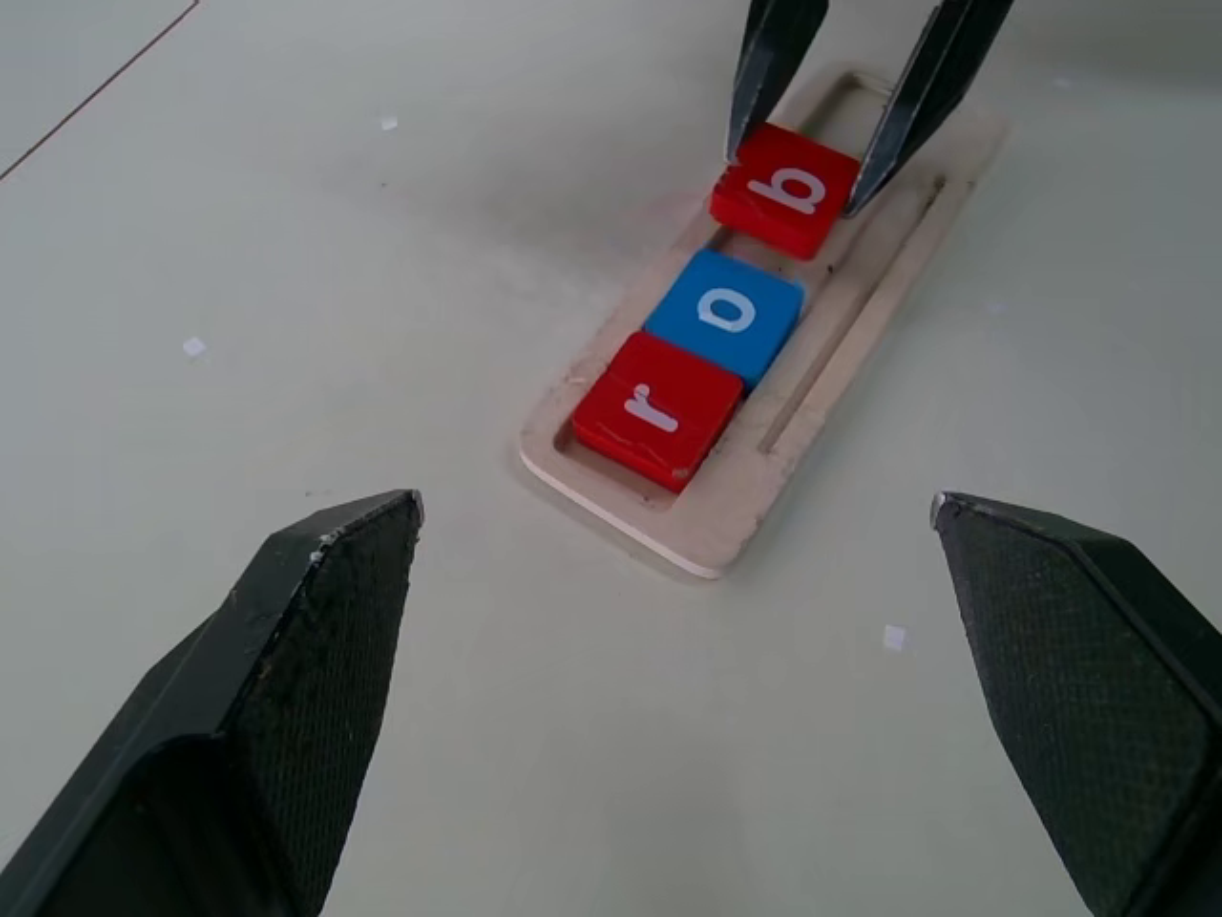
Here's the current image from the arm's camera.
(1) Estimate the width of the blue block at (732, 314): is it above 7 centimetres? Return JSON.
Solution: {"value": false}
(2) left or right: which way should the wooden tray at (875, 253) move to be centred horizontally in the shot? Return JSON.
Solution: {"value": "left"}
